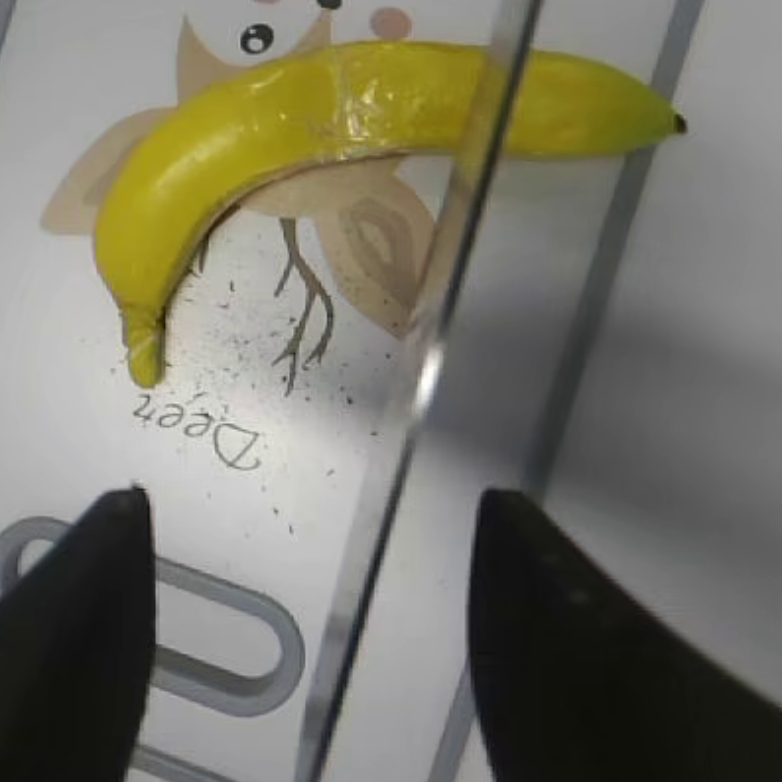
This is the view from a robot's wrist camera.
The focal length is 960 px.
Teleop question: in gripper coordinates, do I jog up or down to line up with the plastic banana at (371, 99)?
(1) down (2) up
2
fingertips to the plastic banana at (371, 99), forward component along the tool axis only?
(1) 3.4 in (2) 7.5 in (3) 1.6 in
2
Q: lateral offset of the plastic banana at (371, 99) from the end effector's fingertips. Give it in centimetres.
1.9 cm right
